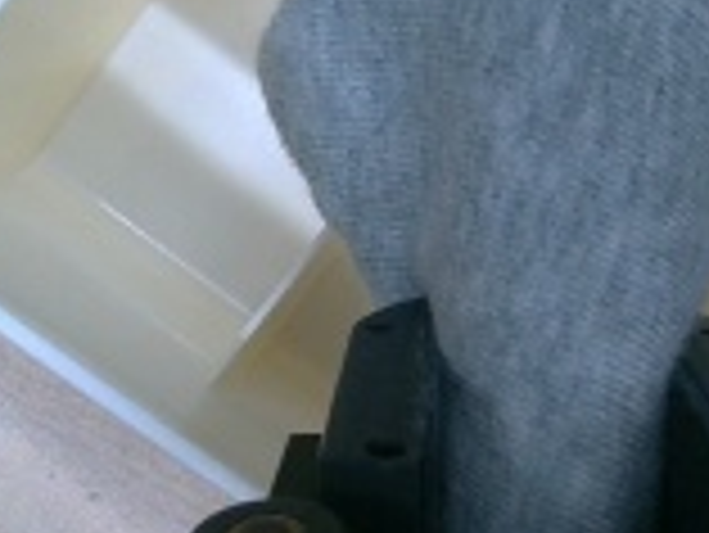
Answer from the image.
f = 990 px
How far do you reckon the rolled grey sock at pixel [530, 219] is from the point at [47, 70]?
0.119 metres.
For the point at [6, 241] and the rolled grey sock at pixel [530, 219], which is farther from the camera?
The point at [6, 241].
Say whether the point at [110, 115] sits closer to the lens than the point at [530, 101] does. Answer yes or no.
No.
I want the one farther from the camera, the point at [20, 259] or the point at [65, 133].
The point at [65, 133].
